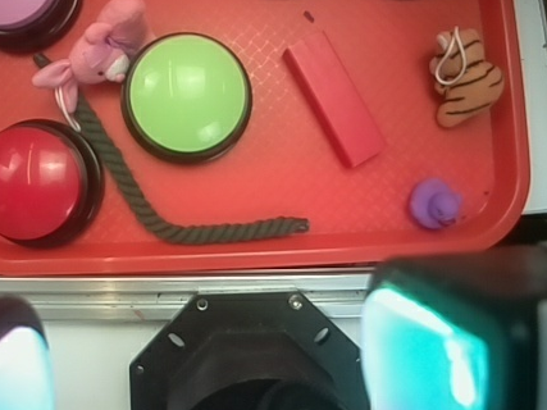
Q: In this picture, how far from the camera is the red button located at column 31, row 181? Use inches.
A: 10.4 inches
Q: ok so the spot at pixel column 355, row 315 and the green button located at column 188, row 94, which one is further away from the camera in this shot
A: the spot at pixel column 355, row 315
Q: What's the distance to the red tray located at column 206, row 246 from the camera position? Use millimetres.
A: 306 millimetres
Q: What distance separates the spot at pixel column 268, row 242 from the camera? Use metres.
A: 0.310 metres
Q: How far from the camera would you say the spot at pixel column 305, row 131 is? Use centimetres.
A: 31.0 centimetres
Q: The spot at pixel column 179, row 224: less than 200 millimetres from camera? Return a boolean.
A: false
